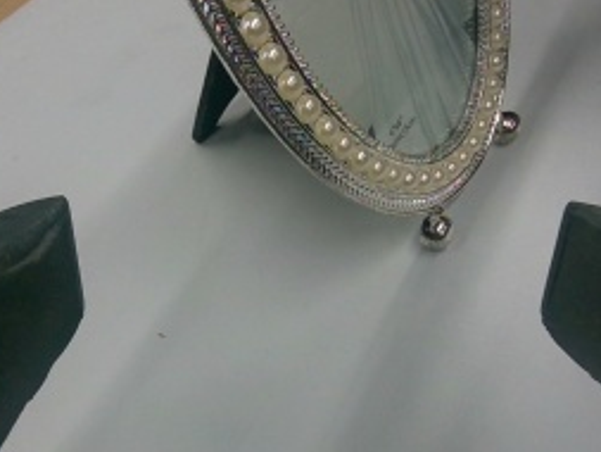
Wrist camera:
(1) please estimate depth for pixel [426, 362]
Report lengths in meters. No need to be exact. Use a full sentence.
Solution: The depth of pixel [426, 362] is 0.16 m.
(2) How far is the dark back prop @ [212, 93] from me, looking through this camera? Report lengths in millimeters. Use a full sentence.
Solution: The dark back prop @ [212, 93] is at a depth of 228 mm.
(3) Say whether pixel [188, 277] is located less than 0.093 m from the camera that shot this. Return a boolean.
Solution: False
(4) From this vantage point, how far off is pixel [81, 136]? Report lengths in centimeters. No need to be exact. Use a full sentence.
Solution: Along the camera's viewing axis, pixel [81, 136] is 26 cm out.
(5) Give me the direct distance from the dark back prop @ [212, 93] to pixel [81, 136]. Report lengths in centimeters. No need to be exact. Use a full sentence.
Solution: Going straight from the dark back prop @ [212, 93] to pixel [81, 136] covers 8 cm.
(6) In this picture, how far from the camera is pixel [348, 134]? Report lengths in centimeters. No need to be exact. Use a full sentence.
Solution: The distance from the camera to pixel [348, 134] is 14 cm.
